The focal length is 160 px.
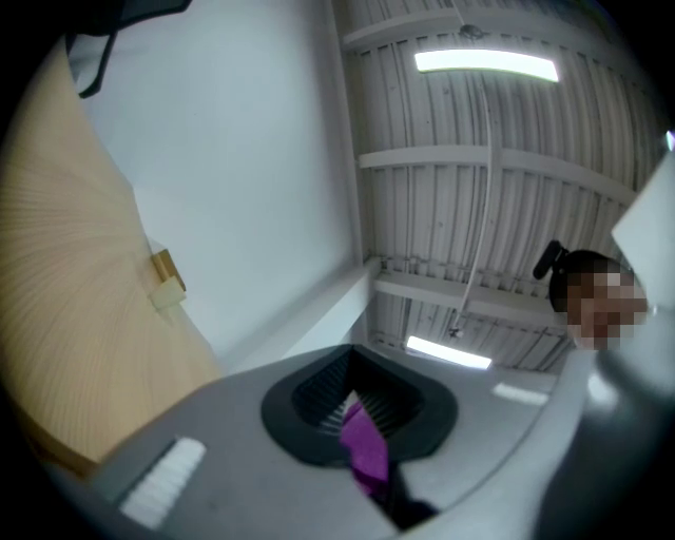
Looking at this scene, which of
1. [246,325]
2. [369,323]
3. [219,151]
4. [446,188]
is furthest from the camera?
[369,323]

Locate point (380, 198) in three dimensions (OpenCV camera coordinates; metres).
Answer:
(0.423, -0.854, 1.863)

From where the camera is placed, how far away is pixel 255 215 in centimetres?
93.6

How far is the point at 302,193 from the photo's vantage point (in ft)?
3.941

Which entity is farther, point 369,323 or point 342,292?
point 369,323

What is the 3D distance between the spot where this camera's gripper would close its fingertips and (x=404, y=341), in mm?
3119

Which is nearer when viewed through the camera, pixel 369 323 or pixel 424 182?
pixel 424 182

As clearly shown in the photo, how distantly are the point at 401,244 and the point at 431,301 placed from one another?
805 mm

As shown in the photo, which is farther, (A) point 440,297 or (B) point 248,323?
(A) point 440,297

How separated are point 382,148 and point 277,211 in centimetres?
142.1

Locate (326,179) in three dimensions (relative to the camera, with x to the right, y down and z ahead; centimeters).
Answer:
(-18.4, -82.6, 138.0)

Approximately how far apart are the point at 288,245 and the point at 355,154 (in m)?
1.188

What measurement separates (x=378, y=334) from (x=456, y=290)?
1.877 metres

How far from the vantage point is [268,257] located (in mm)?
1072

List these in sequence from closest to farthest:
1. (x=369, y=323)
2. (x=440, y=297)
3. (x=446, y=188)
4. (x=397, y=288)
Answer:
(x=446, y=188), (x=440, y=297), (x=397, y=288), (x=369, y=323)

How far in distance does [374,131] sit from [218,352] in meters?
2.550

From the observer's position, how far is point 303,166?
1.143 metres

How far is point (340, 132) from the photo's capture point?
1373mm

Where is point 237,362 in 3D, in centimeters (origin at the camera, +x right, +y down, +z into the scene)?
(-79.8, 70.1, 94.0)

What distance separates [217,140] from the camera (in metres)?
0.612

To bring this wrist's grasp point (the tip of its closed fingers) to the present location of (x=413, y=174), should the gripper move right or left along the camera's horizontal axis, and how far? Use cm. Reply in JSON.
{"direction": "right", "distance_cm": 73.6}

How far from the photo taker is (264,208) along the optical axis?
973 millimetres

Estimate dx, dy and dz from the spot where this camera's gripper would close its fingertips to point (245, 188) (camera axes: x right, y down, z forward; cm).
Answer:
(-63.5, -54.8, 72.5)

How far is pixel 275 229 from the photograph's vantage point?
107.8 cm

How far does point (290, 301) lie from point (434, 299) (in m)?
1.553

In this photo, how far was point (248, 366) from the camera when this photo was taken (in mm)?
918

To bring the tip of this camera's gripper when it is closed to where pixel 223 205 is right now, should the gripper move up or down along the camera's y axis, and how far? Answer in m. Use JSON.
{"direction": "up", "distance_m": 0.415}
